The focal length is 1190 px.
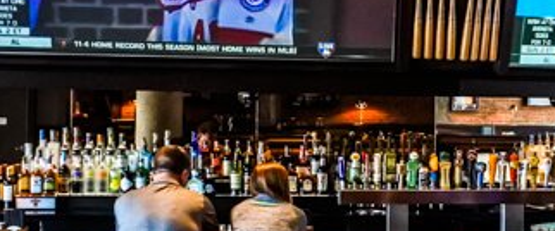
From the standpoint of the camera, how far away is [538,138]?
9.00 metres

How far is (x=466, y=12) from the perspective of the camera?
299 inches

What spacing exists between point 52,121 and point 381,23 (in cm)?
611

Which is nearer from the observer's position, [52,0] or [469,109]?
[52,0]

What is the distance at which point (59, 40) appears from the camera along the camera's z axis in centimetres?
728

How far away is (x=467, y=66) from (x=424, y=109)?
5837 millimetres

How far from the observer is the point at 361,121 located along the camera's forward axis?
13325mm

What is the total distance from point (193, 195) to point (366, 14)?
231 cm

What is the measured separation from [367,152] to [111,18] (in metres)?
2.09

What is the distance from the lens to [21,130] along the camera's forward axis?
12.4 meters

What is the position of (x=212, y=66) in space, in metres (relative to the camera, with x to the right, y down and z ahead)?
(-0.39, -0.30, 7.41)

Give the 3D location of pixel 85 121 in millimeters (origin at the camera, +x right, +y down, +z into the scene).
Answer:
(-2064, 63, 13247)

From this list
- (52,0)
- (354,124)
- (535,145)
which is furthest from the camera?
(354,124)

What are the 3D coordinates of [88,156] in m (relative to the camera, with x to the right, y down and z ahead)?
(-1.25, 0.27, 8.17)

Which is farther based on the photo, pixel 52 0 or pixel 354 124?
pixel 354 124

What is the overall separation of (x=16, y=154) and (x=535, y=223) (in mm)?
6124

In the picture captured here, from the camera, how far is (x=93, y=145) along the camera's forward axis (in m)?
8.43

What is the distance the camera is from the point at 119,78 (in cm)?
742

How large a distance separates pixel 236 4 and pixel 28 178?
194cm

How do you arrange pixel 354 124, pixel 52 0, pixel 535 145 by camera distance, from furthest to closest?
pixel 354 124
pixel 535 145
pixel 52 0

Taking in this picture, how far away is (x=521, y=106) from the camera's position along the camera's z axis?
13930 millimetres

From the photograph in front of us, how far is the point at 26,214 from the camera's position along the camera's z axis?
788 centimetres
